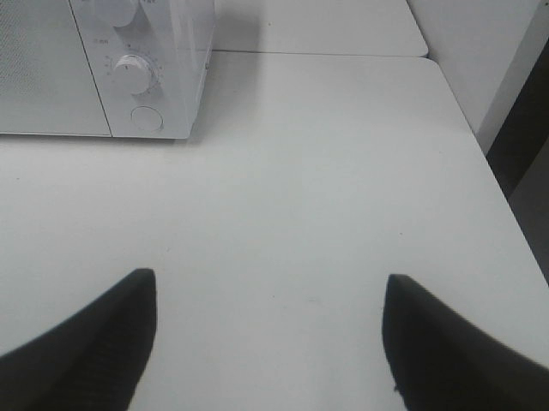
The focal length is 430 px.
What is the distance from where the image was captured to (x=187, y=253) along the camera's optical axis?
0.406m

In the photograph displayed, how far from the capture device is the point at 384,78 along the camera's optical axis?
61.5 cm

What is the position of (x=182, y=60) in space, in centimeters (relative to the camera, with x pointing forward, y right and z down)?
(44.1, -9.4, -13.3)

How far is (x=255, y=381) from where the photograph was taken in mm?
327

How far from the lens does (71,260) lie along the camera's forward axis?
400 mm

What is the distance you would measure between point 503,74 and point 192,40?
34.4 centimetres

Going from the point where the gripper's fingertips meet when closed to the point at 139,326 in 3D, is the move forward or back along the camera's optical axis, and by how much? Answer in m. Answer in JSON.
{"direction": "back", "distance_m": 0.022}

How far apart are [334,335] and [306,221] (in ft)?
0.393

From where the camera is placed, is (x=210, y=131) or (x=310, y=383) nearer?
(x=310, y=383)

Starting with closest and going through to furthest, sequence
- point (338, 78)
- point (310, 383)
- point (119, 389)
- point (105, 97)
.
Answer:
point (119, 389)
point (310, 383)
point (105, 97)
point (338, 78)

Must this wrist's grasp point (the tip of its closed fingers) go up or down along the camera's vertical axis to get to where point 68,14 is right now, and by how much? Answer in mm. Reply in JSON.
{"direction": "up", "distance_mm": 189}

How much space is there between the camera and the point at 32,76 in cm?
43.0

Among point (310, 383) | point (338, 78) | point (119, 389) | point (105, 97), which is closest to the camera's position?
point (119, 389)

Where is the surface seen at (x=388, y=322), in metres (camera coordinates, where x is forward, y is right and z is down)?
(0.122, 0.032, 0.038)

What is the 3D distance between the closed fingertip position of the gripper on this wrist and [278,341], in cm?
24.6

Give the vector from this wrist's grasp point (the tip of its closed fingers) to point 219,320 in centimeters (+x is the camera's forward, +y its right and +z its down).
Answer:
(24.0, -4.7, 7.8)

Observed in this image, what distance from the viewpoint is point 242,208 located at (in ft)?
1.457

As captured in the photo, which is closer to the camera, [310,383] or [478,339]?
[478,339]

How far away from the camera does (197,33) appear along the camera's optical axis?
52.0cm

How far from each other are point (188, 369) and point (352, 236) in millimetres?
190

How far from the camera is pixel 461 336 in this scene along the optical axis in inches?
3.54

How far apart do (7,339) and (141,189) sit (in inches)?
7.09

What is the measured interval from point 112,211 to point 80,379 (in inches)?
15.70

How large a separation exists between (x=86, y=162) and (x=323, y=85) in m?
0.324

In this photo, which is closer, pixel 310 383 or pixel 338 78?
pixel 310 383

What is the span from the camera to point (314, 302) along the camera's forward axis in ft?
1.221

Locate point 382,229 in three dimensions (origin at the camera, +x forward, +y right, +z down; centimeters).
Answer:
(42.7, 10.7, 3.9)
